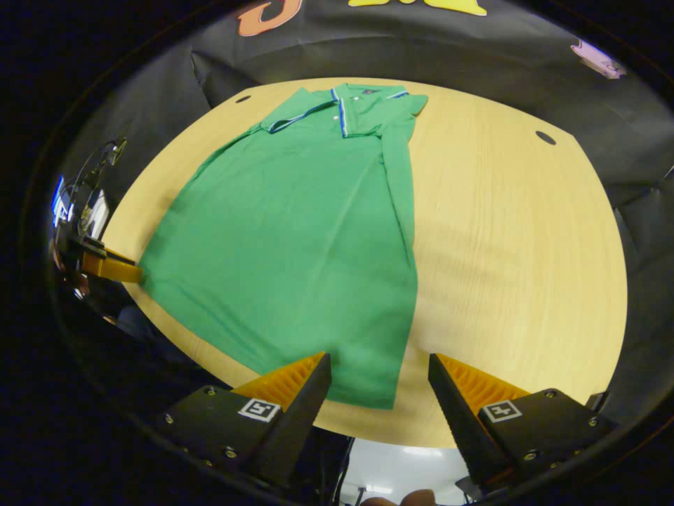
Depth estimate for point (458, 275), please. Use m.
Roughly 0.183 meters from the viewpoint.
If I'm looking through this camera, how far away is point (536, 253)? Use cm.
Point (536, 253) sits about 17.3 centimeters away.
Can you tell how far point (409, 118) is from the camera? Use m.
Maybe 0.299 meters.
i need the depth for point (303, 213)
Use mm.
Close to 239 millimeters.
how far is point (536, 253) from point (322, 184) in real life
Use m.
Roughly 0.259 meters in a straight line.
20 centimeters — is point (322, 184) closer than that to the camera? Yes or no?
no
